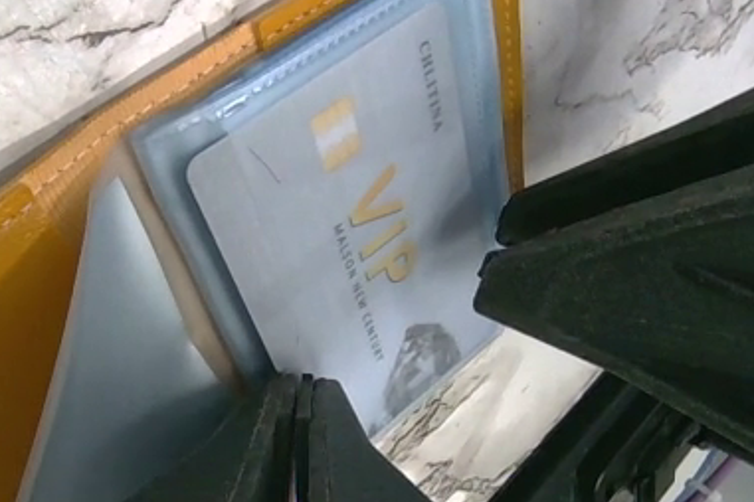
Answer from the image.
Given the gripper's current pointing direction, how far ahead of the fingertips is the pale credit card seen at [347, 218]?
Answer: 20 millimeters
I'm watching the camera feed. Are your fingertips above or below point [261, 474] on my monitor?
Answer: above
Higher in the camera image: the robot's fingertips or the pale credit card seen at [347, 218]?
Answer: the pale credit card seen at [347, 218]
